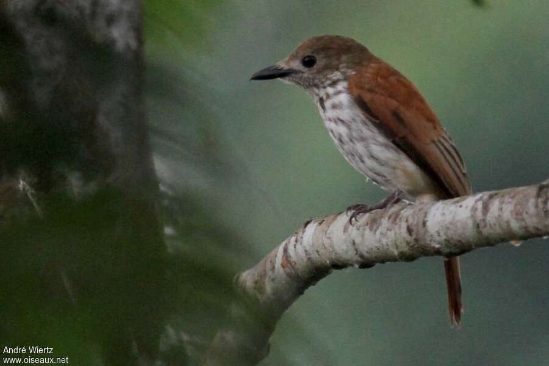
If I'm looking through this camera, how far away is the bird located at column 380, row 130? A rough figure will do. Around 0.56 m
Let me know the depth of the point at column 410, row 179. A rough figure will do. Around 0.55 m
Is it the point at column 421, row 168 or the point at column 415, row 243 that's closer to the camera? The point at column 415, row 243
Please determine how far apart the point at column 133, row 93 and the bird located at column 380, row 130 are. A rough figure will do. Around 0.28 m
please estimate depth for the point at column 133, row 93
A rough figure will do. Around 0.29 m
